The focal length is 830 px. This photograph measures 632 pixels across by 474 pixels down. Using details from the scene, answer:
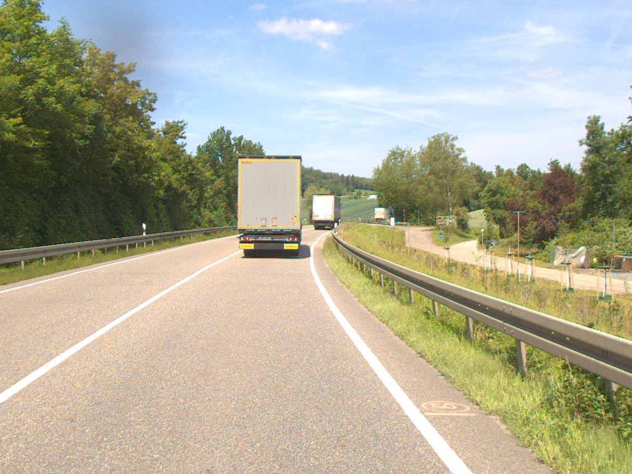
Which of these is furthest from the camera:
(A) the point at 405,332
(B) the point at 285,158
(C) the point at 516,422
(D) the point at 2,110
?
(B) the point at 285,158

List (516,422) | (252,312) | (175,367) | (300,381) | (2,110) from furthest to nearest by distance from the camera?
(2,110) → (252,312) → (175,367) → (300,381) → (516,422)

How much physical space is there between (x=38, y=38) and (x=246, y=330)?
2338 cm

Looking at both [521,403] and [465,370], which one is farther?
[465,370]

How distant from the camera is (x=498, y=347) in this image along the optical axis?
28.7 ft

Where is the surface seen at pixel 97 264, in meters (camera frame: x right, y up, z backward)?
(-7.38, -0.88, -27.70)

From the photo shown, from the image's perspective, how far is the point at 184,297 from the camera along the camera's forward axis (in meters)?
16.4

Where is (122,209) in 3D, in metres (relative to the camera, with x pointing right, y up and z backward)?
(-11.16, 1.52, -47.39)

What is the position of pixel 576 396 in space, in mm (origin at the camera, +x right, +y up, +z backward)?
(1923, -1118, -6264)

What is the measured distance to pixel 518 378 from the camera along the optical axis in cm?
748

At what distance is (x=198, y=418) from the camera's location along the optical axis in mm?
6516

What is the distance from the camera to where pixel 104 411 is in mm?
6725

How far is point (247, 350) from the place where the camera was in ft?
32.4

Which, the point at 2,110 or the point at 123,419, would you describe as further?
the point at 2,110

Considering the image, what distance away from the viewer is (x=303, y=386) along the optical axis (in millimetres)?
7809

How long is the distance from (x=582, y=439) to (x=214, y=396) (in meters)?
3.17

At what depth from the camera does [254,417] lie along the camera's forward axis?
21.5 ft

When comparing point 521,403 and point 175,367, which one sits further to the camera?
point 175,367

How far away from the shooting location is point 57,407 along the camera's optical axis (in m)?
6.82

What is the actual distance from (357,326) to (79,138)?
28474mm

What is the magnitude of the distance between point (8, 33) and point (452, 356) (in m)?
27.4

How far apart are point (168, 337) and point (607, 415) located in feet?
21.1

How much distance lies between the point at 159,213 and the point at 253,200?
92.2 feet
